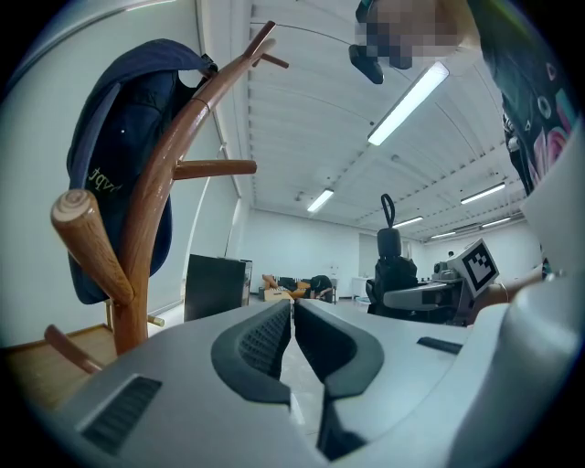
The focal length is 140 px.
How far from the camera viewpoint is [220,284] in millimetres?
828

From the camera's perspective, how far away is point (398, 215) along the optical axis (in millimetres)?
4093

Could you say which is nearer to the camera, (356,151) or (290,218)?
(356,151)

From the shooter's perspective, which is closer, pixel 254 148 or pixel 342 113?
pixel 342 113

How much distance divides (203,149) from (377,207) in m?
4.49

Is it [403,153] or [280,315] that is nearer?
[280,315]

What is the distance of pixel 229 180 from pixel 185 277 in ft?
6.08

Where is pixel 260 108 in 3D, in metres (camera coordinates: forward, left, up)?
(1.420, 0.426, 1.654)

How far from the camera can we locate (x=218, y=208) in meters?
2.18

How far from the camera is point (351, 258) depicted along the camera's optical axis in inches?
193.50

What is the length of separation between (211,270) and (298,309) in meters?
0.93

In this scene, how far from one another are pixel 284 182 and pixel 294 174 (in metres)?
0.41

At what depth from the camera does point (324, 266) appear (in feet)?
15.06

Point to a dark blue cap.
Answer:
[120, 154]

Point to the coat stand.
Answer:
(156, 211)

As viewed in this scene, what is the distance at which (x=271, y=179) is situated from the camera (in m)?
3.07

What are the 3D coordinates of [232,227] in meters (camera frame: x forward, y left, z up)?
(3.357, 1.524, 0.177)

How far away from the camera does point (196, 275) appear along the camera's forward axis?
2.676 feet

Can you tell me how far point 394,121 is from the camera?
1.04 metres
